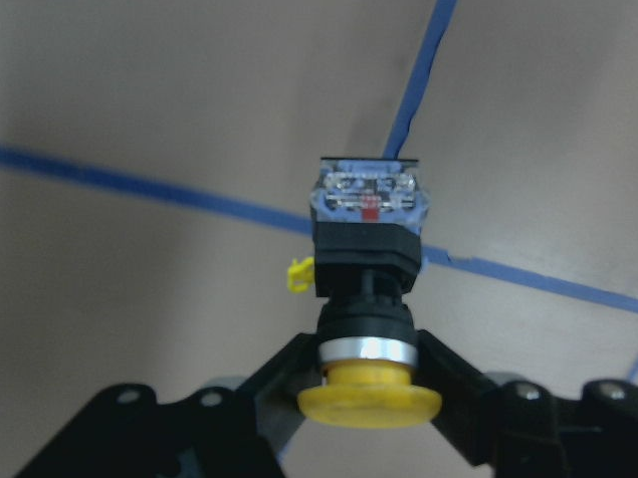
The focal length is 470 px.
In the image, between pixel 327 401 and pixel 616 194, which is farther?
pixel 616 194

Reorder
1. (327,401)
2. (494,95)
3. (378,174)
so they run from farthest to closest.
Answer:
(494,95)
(378,174)
(327,401)

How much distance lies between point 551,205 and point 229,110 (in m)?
0.190

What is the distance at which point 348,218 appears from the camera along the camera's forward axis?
13.8cm

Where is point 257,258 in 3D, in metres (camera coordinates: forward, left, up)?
(0.245, 0.032, -0.010)

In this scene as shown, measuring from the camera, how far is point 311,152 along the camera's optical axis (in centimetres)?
23.1

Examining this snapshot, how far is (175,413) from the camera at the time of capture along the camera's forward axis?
104 mm

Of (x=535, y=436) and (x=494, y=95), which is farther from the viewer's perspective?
(x=494, y=95)

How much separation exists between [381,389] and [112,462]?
0.191 ft

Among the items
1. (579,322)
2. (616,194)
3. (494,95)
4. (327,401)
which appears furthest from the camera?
(579,322)

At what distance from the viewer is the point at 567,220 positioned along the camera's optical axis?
0.279 m

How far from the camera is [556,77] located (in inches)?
9.70

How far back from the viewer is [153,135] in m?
0.214

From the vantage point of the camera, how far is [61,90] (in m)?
0.200

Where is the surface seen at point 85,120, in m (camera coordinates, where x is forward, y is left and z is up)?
(0.206, 0.101, 0.052)

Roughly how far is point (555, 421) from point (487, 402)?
1.4 centimetres

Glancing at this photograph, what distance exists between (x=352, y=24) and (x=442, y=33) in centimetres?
4.6

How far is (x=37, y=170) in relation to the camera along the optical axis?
0.684 feet

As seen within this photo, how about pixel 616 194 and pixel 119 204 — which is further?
pixel 616 194

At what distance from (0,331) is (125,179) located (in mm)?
98

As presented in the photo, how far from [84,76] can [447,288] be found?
21.5 cm

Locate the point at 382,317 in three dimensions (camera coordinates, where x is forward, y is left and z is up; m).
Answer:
(0.125, -0.017, -0.021)

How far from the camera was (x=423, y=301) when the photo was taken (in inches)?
10.89
